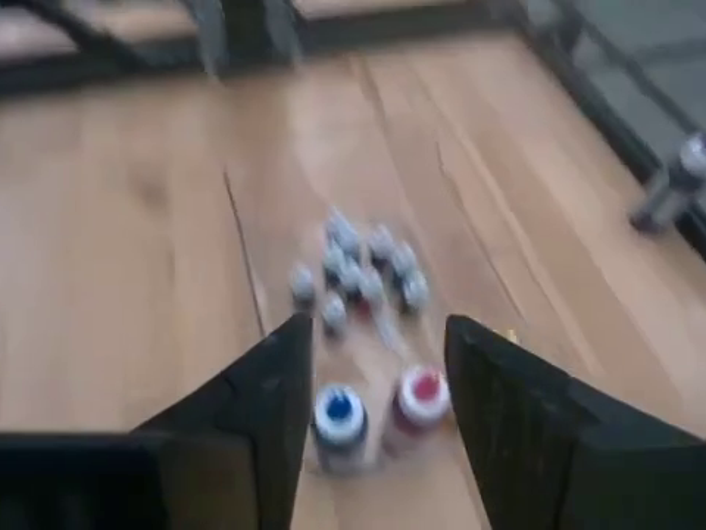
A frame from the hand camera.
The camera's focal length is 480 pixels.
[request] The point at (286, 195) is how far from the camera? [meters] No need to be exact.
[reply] It's roughly 0.49 m from the lens.
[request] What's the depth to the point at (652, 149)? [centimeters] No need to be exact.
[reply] 51 cm from the camera.
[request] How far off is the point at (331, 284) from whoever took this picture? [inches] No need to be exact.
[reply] The depth is 17 in.
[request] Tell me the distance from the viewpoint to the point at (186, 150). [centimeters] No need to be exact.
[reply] Somewhere near 52 cm.
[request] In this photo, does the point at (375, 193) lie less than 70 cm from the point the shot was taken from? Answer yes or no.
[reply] yes
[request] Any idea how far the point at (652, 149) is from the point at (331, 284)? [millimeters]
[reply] approx 375 mm
